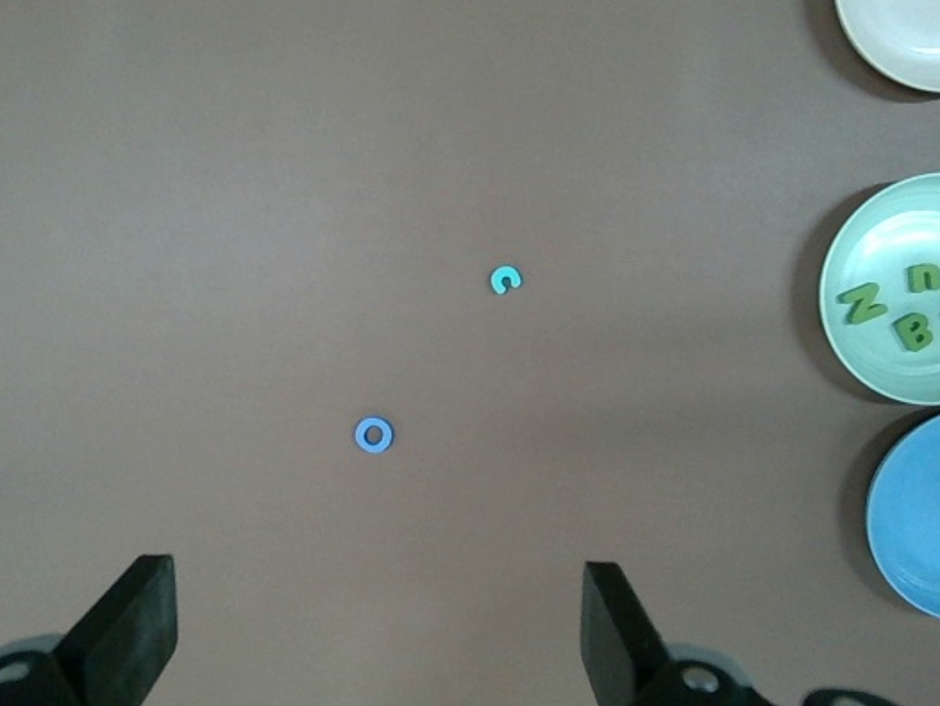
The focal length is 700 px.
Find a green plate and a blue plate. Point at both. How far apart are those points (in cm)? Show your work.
Green plate: pixel (905, 308), depth ≈ 60.6 cm
Blue plate: pixel (928, 504), depth ≈ 61.9 cm
Gap in the image plane ≈ 17.9 cm
Depth gap = 61.9 - 60.6 = 1.3 cm
Distance = √(gap in the image plane² + depth gap²) = √(17.9² + 1.3²) = 17.9 cm
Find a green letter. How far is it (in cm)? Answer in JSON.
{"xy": [860, 299], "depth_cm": 60.4}
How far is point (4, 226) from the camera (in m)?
0.627
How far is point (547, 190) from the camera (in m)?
0.611
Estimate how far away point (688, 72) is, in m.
0.600
